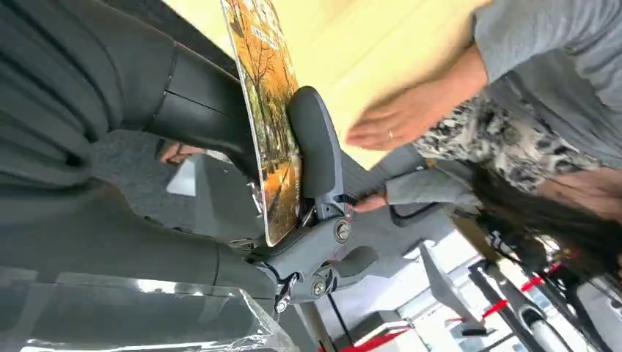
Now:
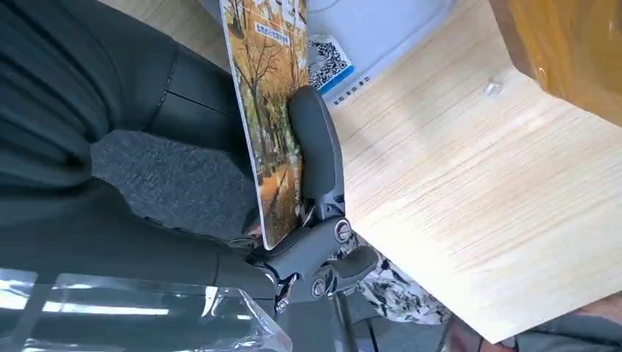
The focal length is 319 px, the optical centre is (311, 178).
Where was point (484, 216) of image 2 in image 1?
[321, 34]
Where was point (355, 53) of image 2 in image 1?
out of view
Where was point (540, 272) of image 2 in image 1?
[380, 92]
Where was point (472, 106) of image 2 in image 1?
out of view
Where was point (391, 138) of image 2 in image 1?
out of view
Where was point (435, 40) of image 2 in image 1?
out of view
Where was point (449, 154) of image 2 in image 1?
out of view
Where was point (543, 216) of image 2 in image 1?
[365, 34]
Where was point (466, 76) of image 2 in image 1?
out of view
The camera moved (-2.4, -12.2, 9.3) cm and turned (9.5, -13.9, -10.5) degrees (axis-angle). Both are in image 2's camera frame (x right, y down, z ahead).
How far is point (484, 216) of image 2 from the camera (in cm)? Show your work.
Same point in image 1: (321, 34)
Lens distortion: small
With the camera's turn undone = (321, 34) rotated by (-9.5, 13.9, 10.5) degrees = (419, 100)
Parallax in y = 100 - 216 = -116 px
Pixels from centre = 100 - 178 = -78 px
Depth = (focal length * move down - pixels from centre * move ahead) / parallax = (319 * (-12.2) - (-78) * 9.3) / (-116) = (-3891.8 - (-725.4)) / (-116) = -3166.4 / (-116) = 27.3 cm
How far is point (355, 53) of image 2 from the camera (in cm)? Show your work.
Same point in image 1: out of view, so can't triangulate
Depth by eye: about 14.0 cm
